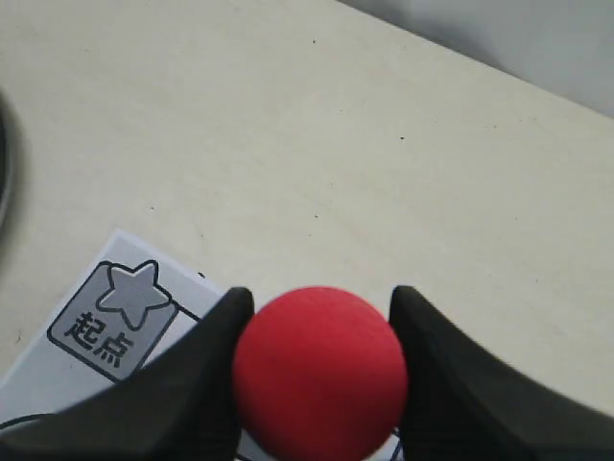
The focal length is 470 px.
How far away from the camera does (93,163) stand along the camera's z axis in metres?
0.299

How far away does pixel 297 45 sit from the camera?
1.147 feet

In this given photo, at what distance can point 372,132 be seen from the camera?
1.069 ft

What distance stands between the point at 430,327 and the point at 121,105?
28.3cm

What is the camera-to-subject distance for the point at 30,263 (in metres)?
0.272

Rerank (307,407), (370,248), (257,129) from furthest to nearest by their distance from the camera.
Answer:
(257,129), (370,248), (307,407)

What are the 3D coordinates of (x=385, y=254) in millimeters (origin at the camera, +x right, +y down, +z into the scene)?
(49, 27, 292)

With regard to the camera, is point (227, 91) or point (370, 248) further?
point (227, 91)

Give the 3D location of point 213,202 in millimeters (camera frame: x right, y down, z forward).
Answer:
(-58, -5, 296)

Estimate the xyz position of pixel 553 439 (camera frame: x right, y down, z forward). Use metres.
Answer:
(0.029, 0.027, 0.055)

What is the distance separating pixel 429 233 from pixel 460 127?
8.6 centimetres

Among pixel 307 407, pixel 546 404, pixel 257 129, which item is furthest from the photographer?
pixel 257 129

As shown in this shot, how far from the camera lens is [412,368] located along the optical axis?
0.097 m

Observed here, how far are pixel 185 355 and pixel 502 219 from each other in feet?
0.890

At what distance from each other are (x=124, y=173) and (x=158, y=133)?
0.115ft

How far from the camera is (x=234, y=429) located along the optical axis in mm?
98

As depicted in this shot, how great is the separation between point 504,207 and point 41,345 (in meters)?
0.286

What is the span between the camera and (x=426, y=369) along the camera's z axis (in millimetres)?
88

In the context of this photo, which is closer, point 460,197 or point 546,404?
point 546,404

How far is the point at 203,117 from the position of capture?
319mm

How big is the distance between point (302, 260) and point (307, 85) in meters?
0.129

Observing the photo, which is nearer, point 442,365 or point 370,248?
point 442,365

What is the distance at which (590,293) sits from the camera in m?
0.294
